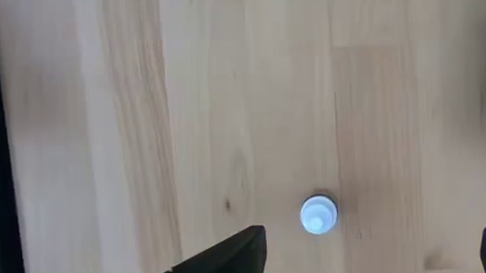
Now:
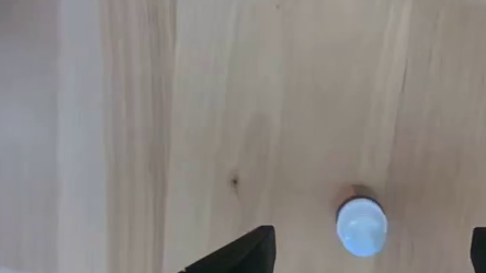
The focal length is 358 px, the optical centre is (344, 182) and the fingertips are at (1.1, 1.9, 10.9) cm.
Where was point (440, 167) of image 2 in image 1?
[377, 164]
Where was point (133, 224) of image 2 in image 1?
[158, 253]
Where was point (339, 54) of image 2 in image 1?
[284, 98]
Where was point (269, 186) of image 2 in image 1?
[253, 204]
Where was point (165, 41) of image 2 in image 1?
[161, 113]
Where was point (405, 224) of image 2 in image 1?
[360, 212]
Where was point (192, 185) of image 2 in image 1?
[197, 214]
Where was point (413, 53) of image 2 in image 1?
[337, 88]
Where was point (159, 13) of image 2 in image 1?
[154, 95]
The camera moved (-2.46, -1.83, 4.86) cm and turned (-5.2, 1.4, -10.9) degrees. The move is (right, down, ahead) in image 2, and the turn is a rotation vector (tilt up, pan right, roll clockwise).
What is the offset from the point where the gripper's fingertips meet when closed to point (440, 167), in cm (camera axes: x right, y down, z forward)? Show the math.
In image 1: (377, 164)
Lens distortion: small
Corrected for the turn = (377, 164) rotated by (5.2, -1.4, 10.9) degrees = (374, 137)
Shift in x = 374 - 440 = -66 px
Pixels from centre = 374 - 344 = 30 px
Depth = (focal length * move right - pixels from centre * move ahead) / shift = (358 * (-2.46) - 30 * 4.86) / (-66) = (-880.68 - 145.8) / (-66) = -1026.48 / (-66) = 15.6 cm
Right of the camera = (x - centre x) * depth / focal length = (440 - 344) * 15.6 / 358 = 4.2 cm
Down from the camera = (y - centre y) * depth / focal length = (167 - 182) * 15.6 / 358 = -0.7 cm
Offset = (right, down, depth) - fingertips = (4.2, -0.7, 15.6) - (1.1, 1.9, 10.9) = (3.1, -2.6, 4.7) cm
Between the fingers? no
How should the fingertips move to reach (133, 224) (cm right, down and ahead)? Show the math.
In image 1: (158, 253)
Lens distortion: small
Corrected for the turn = (158, 253) rotated by (5.2, -1.4, 10.9) degrees = (141, 183)
Shift in y = 183 - 224 = -41 px
Pixels from centre = 183 - 182 = 1 px
Depth = (focal length * move down - pixels from centre * move ahead) / shift = (358 * (-1.83) - 1 * 4.86) / (-41) = (-655.14 - 4.86) / (-41) = -660 / (-41) = 16.1 cm
Right of the camera = (x - centre x) * depth / focal length = (133 - 344) * 16.1 / 358 = -9.5 cm
Down from the camera = (y - centre y) * depth / focal length = (224 - 182) * 16.1 / 358 = 1.9 cm
Offset = (right, down, depth) - fingertips = (-9.5, 1.9, 16.1) - (1.1, 1.9, 10.9) = (-10.6, 0.0, 5.2) cm
Between the fingers? no
